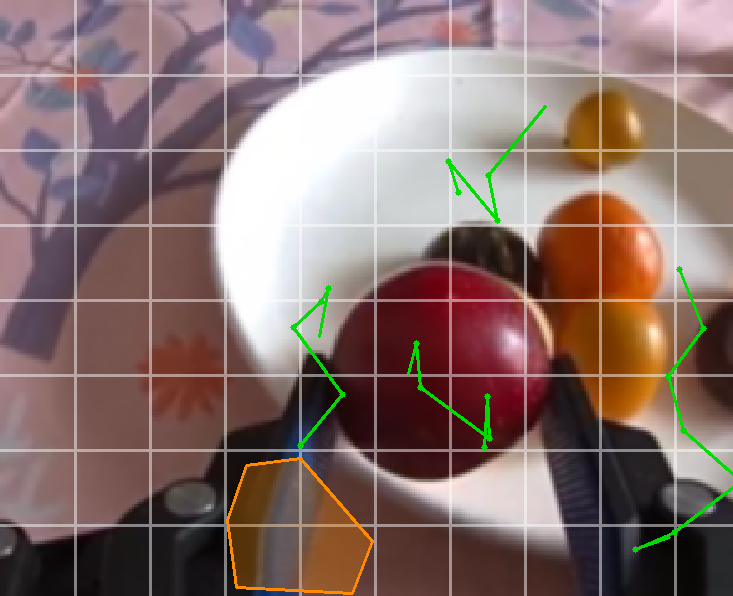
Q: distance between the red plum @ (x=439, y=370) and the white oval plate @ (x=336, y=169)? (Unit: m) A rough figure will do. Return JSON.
{"result_m": 0.18}
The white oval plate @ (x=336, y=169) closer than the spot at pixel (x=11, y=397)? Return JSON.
{"result": false}
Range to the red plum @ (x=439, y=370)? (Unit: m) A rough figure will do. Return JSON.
{"result_m": 0.10}
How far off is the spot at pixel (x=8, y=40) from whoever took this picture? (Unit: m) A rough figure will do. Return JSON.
{"result_m": 0.35}
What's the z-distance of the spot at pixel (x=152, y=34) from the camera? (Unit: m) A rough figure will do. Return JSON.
{"result_m": 0.36}
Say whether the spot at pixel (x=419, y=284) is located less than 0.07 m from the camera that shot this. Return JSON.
{"result": false}
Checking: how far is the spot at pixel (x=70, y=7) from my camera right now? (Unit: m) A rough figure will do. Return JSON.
{"result_m": 0.38}
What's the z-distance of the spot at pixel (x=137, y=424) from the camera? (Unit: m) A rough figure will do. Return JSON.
{"result_m": 0.20}
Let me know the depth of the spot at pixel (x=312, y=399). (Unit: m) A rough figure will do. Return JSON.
{"result_m": 0.11}
